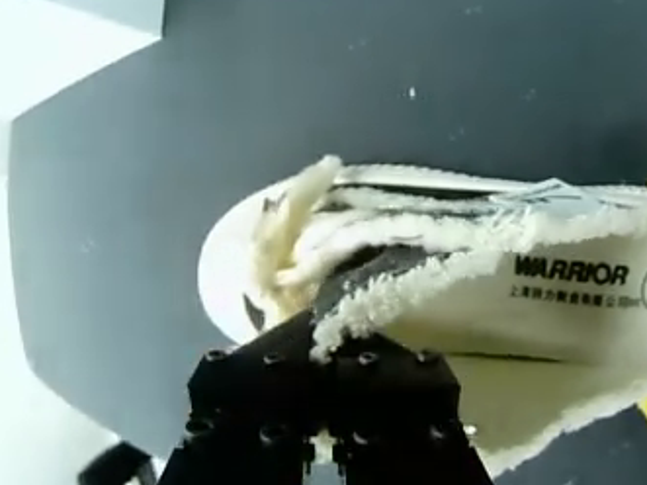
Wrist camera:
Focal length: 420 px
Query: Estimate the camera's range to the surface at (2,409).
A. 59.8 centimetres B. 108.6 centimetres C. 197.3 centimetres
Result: B
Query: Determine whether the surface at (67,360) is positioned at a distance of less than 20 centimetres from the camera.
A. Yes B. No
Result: B
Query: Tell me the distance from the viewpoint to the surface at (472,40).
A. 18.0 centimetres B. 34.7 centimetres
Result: A
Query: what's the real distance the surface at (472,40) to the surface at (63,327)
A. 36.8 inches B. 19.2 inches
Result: B
